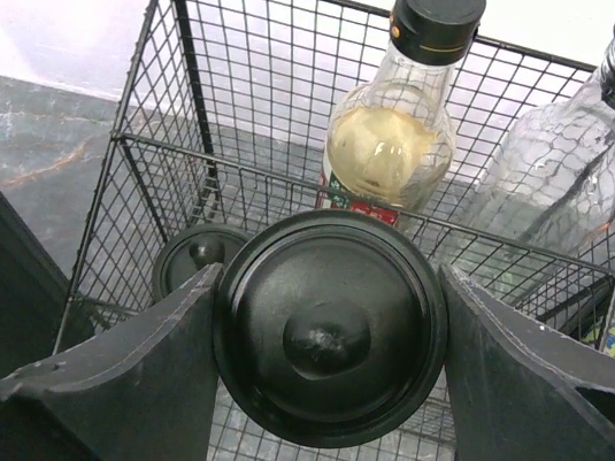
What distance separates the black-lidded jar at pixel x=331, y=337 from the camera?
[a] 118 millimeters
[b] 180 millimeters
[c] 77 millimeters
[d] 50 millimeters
[a] 118 millimeters
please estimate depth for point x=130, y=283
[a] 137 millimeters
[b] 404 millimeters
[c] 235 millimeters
[b] 404 millimeters
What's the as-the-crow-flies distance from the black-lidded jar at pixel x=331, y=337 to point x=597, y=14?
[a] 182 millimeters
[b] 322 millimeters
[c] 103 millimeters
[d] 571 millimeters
[b] 322 millimeters
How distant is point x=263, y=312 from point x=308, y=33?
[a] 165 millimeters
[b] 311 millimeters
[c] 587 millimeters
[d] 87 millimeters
[b] 311 millimeters
